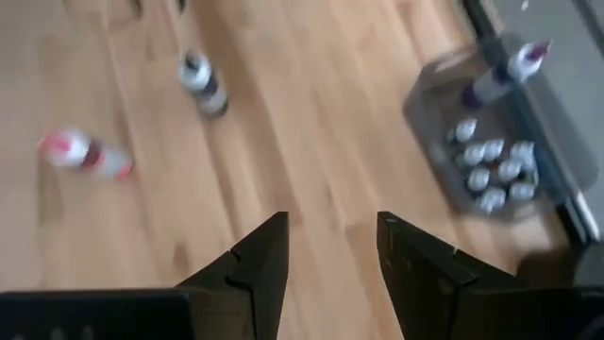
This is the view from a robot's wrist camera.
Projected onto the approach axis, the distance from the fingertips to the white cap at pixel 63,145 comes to 17.3 cm.
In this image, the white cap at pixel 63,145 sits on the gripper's left.
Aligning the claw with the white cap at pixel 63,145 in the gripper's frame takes 23.7 cm left and 2.0 cm down.
